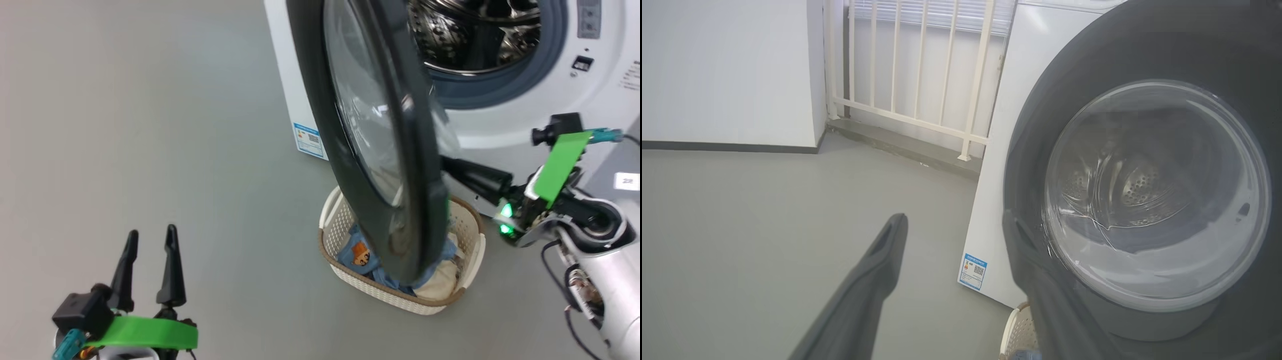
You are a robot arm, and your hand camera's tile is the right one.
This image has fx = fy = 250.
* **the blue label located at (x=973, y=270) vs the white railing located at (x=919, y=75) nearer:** The blue label.
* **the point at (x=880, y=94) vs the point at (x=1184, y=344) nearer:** The point at (x=1184, y=344).
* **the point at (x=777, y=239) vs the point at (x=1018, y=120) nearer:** The point at (x=1018, y=120).
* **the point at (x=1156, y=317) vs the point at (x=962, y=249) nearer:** The point at (x=1156, y=317).
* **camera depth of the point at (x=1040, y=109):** 18.0 inches.
